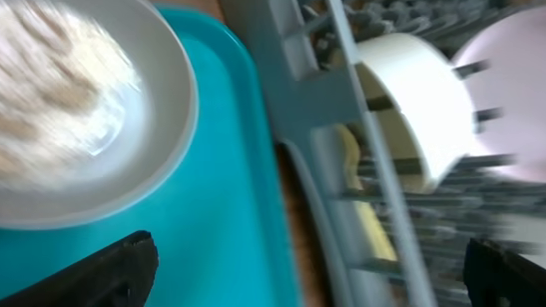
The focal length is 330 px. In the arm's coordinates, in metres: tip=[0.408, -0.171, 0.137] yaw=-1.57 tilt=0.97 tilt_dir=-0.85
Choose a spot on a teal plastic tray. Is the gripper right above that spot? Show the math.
Teal plastic tray: at (212, 216)
Going straight down, the gripper lands at: (130, 208)
Error right in the image: about 0.054 m
Error up in the image: about -0.009 m
Image right, in the arm's axes = (cos(yaw), sin(yaw)) = (cos(-1.57), sin(-1.57)) = (0.001, -1.000)
Image up, in the arm's axes = (-sin(yaw), cos(yaw)) = (1.000, 0.001)
Move = error right * image right + error up * image up = 0.054 * (0.001, -1.000) + (-0.009) * (1.000, 0.001) = (-0.009, -0.054) m
Target = tip + move = (0.408, -0.171) + (-0.009, -0.054) = (0.399, -0.225) m
Distance to move = sqrt((-0.009)^2 + (-0.054)^2) = 0.055 m
Lined up (within 0.02 m)? 0.055 >= 0.02, so no
